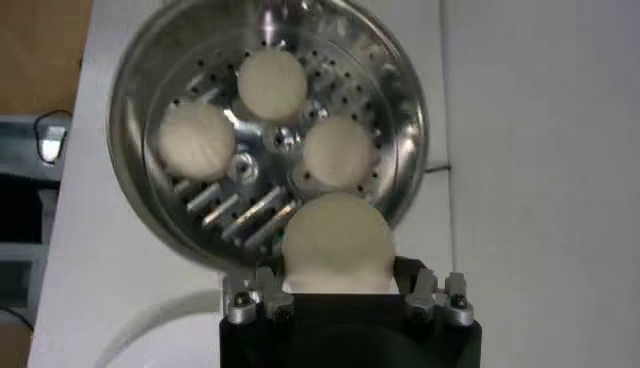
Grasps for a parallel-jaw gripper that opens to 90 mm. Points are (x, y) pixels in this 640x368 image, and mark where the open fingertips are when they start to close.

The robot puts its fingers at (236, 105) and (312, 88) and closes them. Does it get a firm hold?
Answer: Yes

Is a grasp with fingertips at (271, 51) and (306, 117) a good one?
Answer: Yes

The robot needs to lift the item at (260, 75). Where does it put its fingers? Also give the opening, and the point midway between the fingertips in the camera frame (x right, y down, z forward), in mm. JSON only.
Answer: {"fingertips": [[231, 89], [312, 91]], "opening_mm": 90, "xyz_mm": [-57, -106, 368]}

